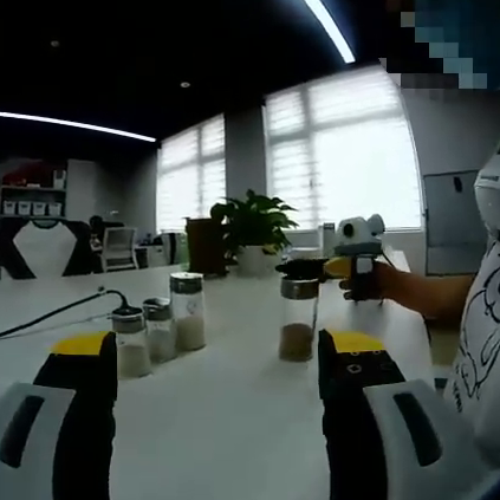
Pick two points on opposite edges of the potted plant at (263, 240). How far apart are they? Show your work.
Actual size ≈ 33.9 cm
Opposite edges: (246, 196), (273, 265)
Apparent size = √((273 − 246)² + (265 − 196)²) = 74 px
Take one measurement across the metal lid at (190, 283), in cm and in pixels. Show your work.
Actual size ≈ 4.9 cm
Opposite edges: (170, 283), (202, 283)
Apparent size = 202 − 170 = 32 px
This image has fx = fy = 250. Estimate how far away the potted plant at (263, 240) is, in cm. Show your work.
Depth = focal length × actual size / apparent size = 250 × 33.9 / 74 = 114.5 cm
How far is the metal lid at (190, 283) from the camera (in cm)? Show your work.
Depth = focal length × actual size / apparent size = 250 × 4.9 / 32 = 38.3 cm
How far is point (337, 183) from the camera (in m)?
2.359
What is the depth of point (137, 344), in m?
0.277
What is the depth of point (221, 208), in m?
1.119
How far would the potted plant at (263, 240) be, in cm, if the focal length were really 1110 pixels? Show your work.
Depth = focal length × actual size / apparent size = 1110 × 33.9 / 74 = 508.5 cm
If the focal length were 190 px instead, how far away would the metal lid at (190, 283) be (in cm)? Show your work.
Depth = focal length × actual size / apparent size = 190 × 4.9 / 32 = 29.1 cm
